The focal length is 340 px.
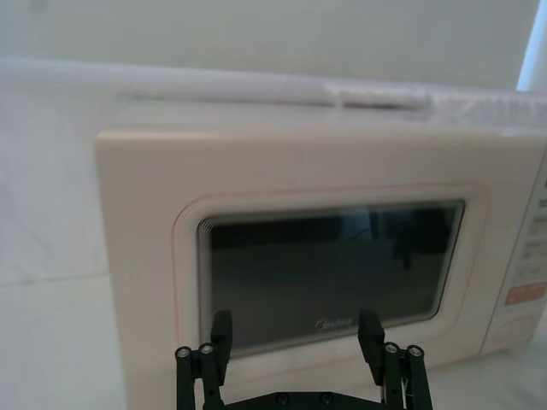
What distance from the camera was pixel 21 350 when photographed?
36.4 centimetres

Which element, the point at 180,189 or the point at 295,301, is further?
the point at 295,301

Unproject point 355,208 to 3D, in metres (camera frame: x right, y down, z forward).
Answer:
(0.059, 0.003, 0.251)

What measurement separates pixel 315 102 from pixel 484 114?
14.05 inches

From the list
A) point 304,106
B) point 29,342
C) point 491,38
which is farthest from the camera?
point 491,38

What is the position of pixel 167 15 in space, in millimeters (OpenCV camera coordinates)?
(-157, -275, 487)

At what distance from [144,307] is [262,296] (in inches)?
3.33

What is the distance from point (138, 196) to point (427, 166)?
202mm

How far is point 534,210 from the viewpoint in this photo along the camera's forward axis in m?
0.312

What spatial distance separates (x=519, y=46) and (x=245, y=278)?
2.944ft

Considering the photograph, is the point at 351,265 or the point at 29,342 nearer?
the point at 351,265

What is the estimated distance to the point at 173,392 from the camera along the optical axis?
25.5cm

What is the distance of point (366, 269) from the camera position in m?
0.281

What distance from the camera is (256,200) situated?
0.717 feet

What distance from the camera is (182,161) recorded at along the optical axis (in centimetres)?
19.4

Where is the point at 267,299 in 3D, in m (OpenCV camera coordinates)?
(-0.007, 0.072, 0.259)

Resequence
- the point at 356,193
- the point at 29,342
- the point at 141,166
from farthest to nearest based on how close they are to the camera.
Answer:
1. the point at 29,342
2. the point at 356,193
3. the point at 141,166

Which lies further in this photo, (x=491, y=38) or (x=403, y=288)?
(x=491, y=38)

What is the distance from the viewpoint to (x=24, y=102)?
0.398 meters

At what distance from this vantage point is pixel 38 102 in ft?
1.323

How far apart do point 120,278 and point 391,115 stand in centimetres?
50.1

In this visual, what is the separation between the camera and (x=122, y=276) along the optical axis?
0.207 m

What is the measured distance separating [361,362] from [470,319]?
12.4cm
